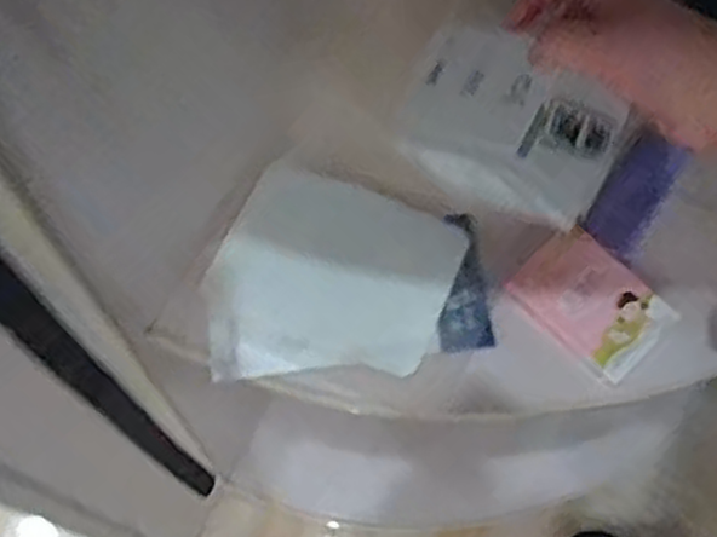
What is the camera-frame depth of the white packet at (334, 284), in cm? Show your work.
Opposite edges: (206, 271), (458, 269)
Physical size across the view ≈ 16.6 cm
Size in the image = √((458 - 206)² + (271 - 269)²) = 252 px
Focal length ≈ 880 px
Depth = focal length × physical size / size in the image = 880 × 16.6 / 252 = 58.0 cm
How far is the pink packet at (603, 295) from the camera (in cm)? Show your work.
Opposite edges: (534, 252), (646, 354)
Physical size across the view ≈ 10.2 cm
Size in the image = √((646 - 534)² + (354 - 252)²) = 151 px
Depth = focal length × physical size / size in the image = 880 × 10.2 / 151 = 59.4 cm
